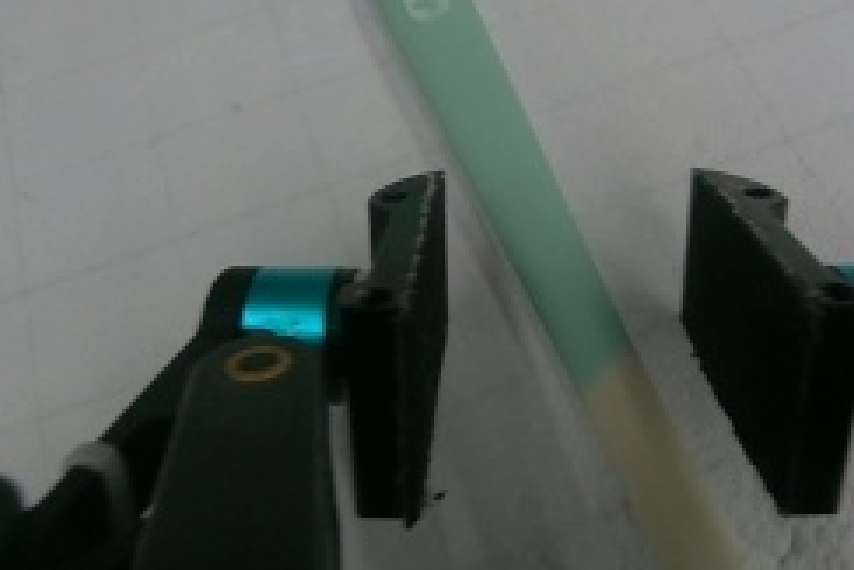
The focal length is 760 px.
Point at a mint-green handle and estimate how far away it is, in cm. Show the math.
Pixel: (432, 15)
Endpoints: (445, 135), (517, 99)
Apparent size = √((517 − 445)² + (135 − 99)²) = 80 px
Physical size ≈ 1.3 cm
Depth = focal length × physical size / apparent size = 760 × 1.3 / 80 = 12.3 cm
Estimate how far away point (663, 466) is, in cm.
9.8
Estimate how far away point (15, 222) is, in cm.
11.8
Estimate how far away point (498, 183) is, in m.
0.12
